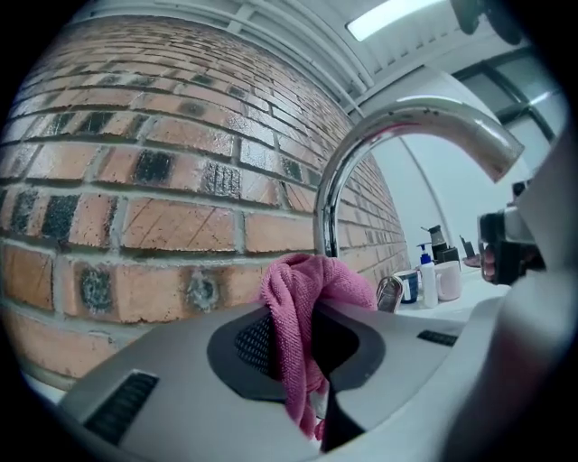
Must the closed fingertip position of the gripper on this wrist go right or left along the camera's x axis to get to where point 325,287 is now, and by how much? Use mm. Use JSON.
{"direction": "right", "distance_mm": 19}

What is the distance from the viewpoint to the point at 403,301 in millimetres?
308

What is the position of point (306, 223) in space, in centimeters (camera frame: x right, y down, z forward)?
(2.7, -1.0, 22.2)

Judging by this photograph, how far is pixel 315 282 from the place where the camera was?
0.310 feet

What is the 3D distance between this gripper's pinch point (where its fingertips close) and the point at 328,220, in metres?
0.066

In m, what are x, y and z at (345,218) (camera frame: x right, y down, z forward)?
(0.135, -0.026, 0.320)

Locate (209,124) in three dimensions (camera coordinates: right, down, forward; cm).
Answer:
(-11.8, -15.3, 15.1)

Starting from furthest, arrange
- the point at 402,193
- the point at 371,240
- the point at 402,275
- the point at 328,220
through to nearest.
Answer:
the point at 402,193, the point at 371,240, the point at 402,275, the point at 328,220

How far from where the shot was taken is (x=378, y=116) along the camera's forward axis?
0.206 ft

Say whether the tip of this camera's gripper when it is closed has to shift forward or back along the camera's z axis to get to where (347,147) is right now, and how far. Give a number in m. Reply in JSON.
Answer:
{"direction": "back", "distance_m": 0.020}

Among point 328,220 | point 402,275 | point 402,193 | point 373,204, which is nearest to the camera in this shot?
point 328,220

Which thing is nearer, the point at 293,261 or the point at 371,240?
the point at 293,261

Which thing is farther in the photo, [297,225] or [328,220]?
[297,225]

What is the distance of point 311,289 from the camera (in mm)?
91

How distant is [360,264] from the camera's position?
0.312 metres

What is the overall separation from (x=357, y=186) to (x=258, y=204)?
16.87 inches

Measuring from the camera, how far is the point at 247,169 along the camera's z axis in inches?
6.91

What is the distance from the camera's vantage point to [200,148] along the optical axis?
0.448 feet

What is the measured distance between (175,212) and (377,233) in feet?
1.893

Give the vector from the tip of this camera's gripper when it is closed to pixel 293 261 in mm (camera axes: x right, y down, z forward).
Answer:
(-5, -27, 0)

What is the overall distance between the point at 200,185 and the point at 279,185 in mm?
114

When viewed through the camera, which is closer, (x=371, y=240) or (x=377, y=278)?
(x=377, y=278)

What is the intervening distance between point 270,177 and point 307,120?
13.27 inches

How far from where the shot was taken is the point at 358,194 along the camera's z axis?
447 millimetres

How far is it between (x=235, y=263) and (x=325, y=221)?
0.099 metres

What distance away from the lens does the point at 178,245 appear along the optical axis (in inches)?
4.05

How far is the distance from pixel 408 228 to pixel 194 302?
1.488 metres
